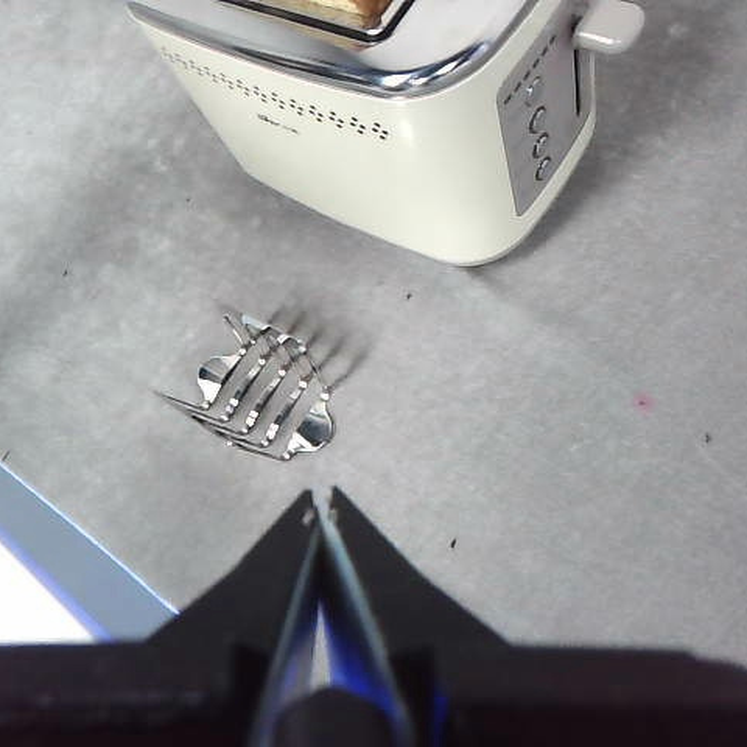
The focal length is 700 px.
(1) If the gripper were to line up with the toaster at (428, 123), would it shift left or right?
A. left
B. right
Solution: B.
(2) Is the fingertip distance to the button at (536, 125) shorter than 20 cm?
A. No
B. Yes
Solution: A.
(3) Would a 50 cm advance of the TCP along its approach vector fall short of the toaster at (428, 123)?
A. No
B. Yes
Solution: A.
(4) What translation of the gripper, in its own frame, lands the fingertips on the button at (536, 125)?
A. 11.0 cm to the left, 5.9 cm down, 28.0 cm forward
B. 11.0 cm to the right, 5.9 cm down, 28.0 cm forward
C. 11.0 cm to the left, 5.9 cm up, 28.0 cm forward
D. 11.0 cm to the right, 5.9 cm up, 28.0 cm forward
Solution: D.
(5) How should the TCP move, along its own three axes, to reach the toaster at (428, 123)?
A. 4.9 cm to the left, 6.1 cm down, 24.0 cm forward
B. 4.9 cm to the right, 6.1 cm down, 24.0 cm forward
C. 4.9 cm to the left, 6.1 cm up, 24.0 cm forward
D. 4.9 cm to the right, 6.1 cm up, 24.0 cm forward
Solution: D.
